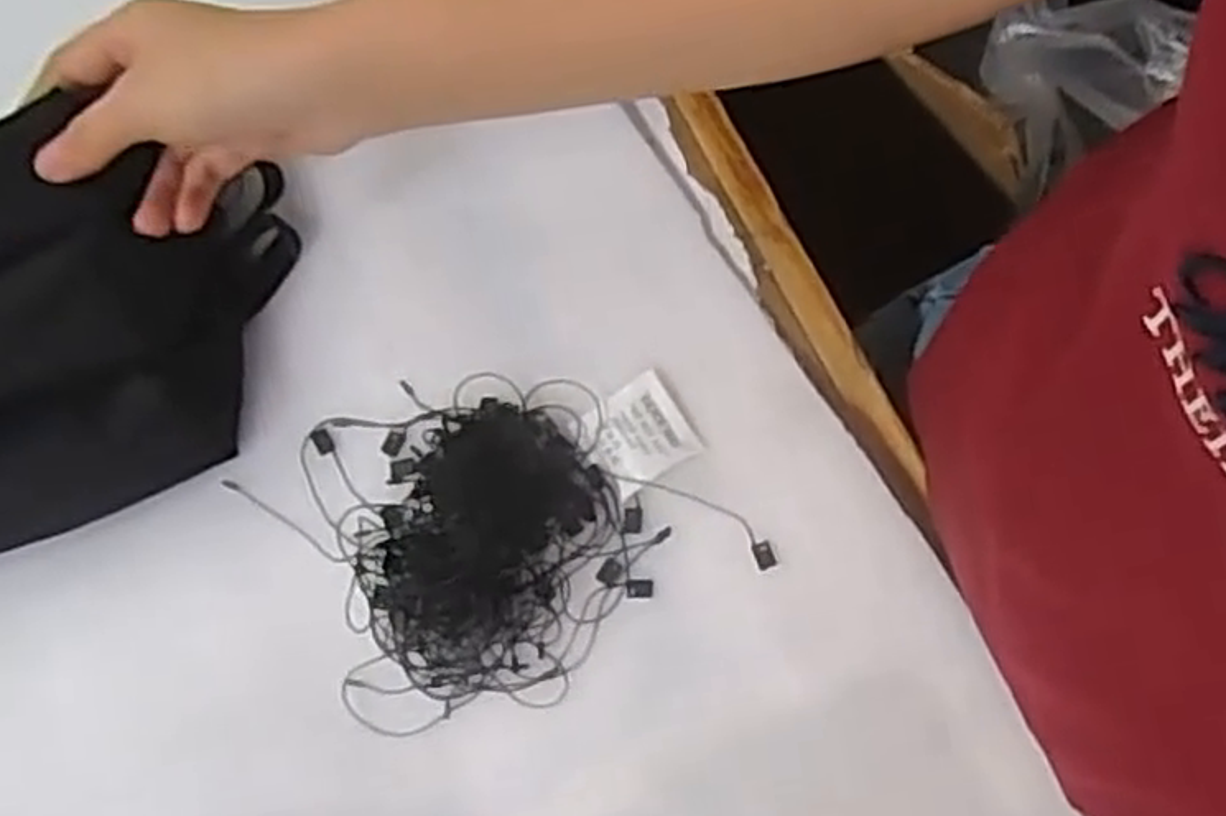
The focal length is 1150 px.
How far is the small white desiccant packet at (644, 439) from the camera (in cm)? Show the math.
Edges: (612, 391), (666, 479)
True size ~ 4.2 cm
Apparent size = sqrt((666 - 612)**2 + (479 - 391)**2) = 103 px
Distance from the camera = focal length * true size / apparent size = 1150 * 4.2 / 103 = 46.9 cm
